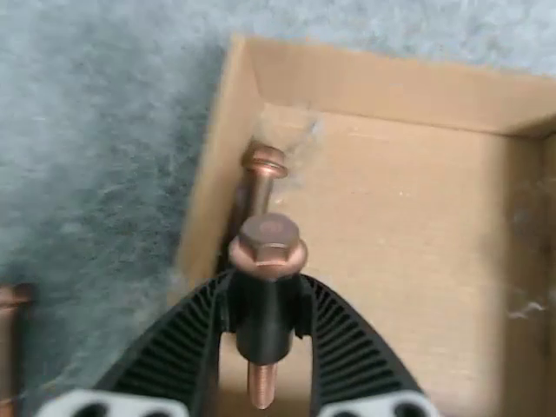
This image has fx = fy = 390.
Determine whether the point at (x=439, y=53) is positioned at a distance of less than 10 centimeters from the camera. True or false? False.
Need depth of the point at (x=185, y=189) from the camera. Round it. 19 centimeters.
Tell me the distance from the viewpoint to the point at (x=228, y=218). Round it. 17 centimeters.
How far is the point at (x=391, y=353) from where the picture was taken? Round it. 9 centimeters.
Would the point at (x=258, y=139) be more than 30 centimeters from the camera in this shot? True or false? False.
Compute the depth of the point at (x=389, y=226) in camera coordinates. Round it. 18 centimeters.
